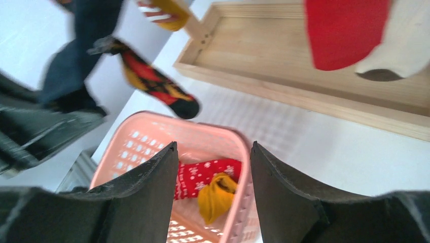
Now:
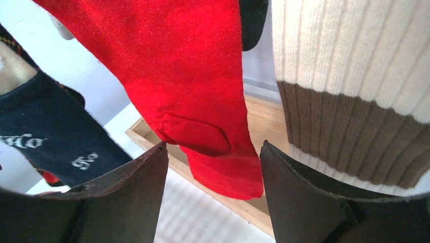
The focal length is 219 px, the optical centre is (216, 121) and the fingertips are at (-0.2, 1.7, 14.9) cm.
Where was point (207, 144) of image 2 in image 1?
out of view
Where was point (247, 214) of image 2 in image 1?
[310, 100]
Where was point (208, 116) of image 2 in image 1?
out of view
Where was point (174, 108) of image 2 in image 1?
out of view
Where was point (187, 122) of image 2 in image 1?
out of view
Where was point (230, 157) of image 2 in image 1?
out of view
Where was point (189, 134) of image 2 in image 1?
out of view
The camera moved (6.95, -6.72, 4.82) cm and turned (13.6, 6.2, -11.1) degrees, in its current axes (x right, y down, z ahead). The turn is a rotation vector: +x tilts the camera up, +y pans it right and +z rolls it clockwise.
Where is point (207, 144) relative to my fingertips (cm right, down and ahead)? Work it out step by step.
Match in image 1: out of view, so can't triangulate
Depth by eye ≈ 14.3 cm
Right of the camera = (x − centre x) × depth / focal length = (207 − 216) × 14.3 / 219 = -0.6 cm
Down from the camera = (y − centre y) × depth / focal length = (144 − 121) × 14.3 / 219 = 1.5 cm
Offset = (right, down, depth) − fingertips = (-0.6, 1.5, 14.3) − (-0.2, 1.7, 14.9) = (-0.4, -0.2, -0.6) cm
Would the fingertips close on that exact spot? yes
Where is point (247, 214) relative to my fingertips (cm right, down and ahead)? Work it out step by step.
Match in image 1: (310, 100)
Lens distortion: small
Corrected for the turn = (310, 100) rotated by (-13.6, -6.2, 11.1) degrees = (281, 168)
Shift in y = 168 − 214 = -46 px
Pixels from centre = 168 − 121 = 47 px
Depth = (focal length × move down − pixels from centre × move ahead) / shift = (219 × (-6.72) − 47 × 4.82) / (-46) = (-1471.68 − 226.54) / (-46) = -1698.22 / (-46) = 36.9 cm
Right of the camera = (x − centre x) × depth / focal length = (247 − 216) × 36.9 / 219 = 5.2 cm
Down from the camera = (y − centre y) × depth / focal length = (214 − 121) × 36.9 / 219 = 15.7 cm
Offset = (right, down, depth) − fingertips = (5.2, 15.7, 36.9) − (-0.2, 1.7, 14.9) = (5.4, 14.0, 22.0) cm
Would the fingertips close on that exact spot? no
